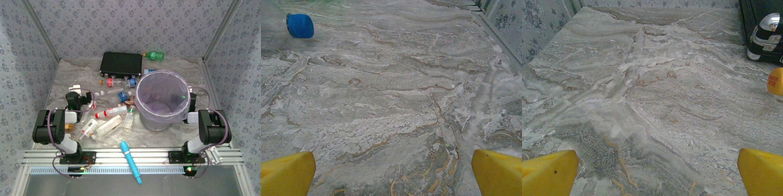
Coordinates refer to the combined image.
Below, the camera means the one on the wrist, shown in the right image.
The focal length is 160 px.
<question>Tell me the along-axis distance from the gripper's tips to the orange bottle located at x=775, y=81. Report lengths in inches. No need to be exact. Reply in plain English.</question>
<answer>The gripper's remaining advance to be level with the orange bottle located at x=775, y=81 is 4 in.</answer>
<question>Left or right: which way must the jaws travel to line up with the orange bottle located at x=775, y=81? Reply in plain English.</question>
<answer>To bring the tool in line with the orange bottle located at x=775, y=81, nudge it right.</answer>
